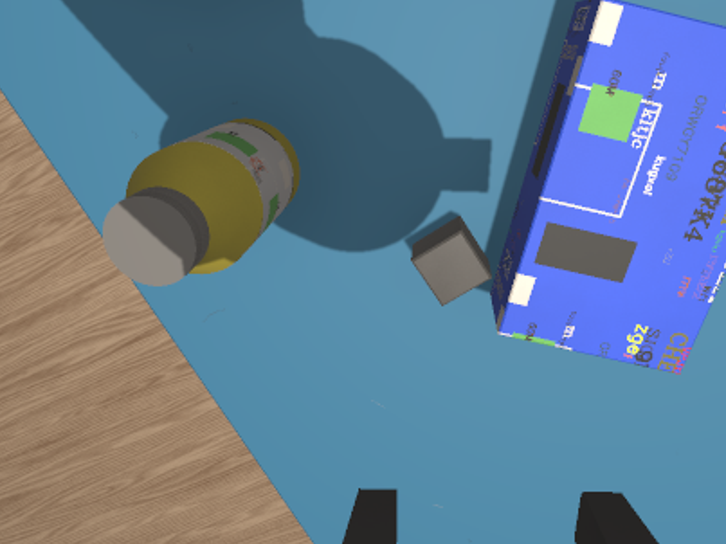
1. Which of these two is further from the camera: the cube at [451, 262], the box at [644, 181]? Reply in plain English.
The cube.
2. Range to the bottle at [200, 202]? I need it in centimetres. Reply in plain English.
Its depth is about 22.0 centimeters.
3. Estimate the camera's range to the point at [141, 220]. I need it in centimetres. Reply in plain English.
It's 20.7 centimeters away.
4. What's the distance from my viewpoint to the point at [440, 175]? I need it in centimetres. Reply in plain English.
Around 30.9 centimeters.
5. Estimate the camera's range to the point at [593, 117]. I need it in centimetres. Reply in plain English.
The depth is 24.3 centimeters.
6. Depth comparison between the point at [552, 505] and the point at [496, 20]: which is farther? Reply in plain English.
Farther: the point at [552, 505]
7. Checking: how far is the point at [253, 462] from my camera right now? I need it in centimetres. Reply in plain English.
Estimated at 142.5 centimeters.
